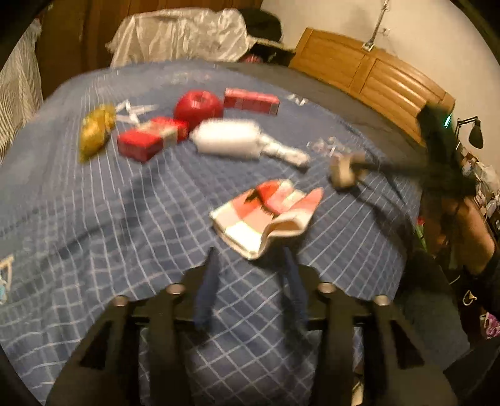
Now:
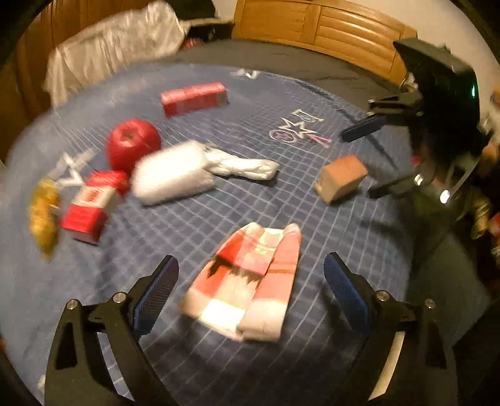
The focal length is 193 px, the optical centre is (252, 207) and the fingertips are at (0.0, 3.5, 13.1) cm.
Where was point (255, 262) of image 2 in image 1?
[281, 208]
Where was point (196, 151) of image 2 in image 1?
[253, 129]
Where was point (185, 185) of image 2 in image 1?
[237, 149]
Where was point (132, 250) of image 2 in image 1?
[178, 175]
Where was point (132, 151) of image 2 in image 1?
[198, 111]
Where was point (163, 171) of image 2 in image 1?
[222, 133]
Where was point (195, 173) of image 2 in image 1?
[247, 144]
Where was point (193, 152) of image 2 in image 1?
[250, 129]
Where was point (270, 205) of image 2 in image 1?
[299, 182]
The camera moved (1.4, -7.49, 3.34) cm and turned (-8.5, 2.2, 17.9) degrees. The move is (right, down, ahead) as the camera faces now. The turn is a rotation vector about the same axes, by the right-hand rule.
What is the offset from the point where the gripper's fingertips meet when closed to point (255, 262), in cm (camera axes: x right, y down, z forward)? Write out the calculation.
Match in image 1: (281, 208)
Lens distortion: small
With the camera's turn undone = (281, 208) rotated by (8.5, -2.2, -17.9) degrees = (268, 172)
Parallax in y = 172 - 262 = -90 px
Pixels from centre = 172 - 207 = -35 px
Depth = (focal length · move down - pixels from centre · move ahead) / parallax = (193 · (-7.49) - (-35) · 3.34) / (-90) = (-1445.57 - (-116.9)) / (-90) = -1328.67 / (-90) = 14.8 cm
Right of the camera = (x - centre x) · depth / focal length = (255 - 252) · 14.8 / 193 = 0.2 cm
Down from the camera = (y - centre y) · depth / focal length = (262 - 207) · 14.8 / 193 = 4.2 cm
Offset = (right, down, depth) - fingertips = (0.2, 4.2, 14.8) - (0.0, 3.5, 13.1) = (0.2, 0.7, 1.7) cm
Would closing now pinch that exact spot? maybe
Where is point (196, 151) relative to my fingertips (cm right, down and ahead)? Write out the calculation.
Match in image 1: (253, 129)
Lens distortion: small
With the camera's turn undone = (253, 129) rotated by (8.5, -2.2, -17.9) degrees = (215, 99)
Parallax in y = 99 - 151 = -52 px
Pixels from centre = 99 - 207 = -108 px
Depth = (focal length · move down - pixels from centre · move ahead) / parallax = (193 · (-7.49) - (-108) · 3.34) / (-52) = (-1445.57 - (-360.72)) / (-52) = -1084.85 / (-52) = 20.9 cm
Right of the camera ≈ -6.5 cm
Down from the camera ≈ -6.5 cm
Offset = (right, down, depth) - fingertips = (-6.5, -6.5, 20.9) - (0.0, 3.5, 13.1) = (-6.5, -10.0, 7.8) cm
Would closing now pinch that exact spot? no
